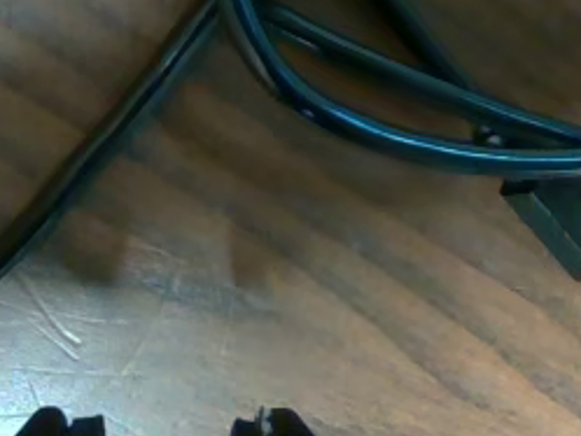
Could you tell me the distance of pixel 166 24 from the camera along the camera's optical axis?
0.107m

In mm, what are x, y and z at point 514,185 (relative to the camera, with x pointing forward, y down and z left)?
(125, -5, -34)

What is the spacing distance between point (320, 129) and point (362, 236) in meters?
0.019

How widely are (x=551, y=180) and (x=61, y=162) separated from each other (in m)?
0.075

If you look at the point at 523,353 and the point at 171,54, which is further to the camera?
the point at 523,353

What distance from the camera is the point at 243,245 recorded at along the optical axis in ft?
0.394

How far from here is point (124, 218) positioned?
11.4 centimetres

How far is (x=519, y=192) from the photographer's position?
0.125 meters

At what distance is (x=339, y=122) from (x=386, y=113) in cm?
1.2

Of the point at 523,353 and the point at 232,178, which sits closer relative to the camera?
the point at 232,178

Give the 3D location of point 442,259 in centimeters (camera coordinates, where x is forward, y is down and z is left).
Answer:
(13.0, 0.7, -2.4)

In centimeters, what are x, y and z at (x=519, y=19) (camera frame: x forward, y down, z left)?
(12.1, -3.0, -3.4)

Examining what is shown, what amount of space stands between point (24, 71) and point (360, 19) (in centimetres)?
5.0

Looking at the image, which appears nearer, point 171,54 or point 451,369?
point 171,54

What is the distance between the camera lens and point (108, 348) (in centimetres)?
11.9

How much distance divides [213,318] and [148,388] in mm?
16

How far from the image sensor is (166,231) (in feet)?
0.381

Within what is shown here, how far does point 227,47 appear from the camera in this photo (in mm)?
111

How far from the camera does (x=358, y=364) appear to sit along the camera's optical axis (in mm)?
131

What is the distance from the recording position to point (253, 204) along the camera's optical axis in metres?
0.118
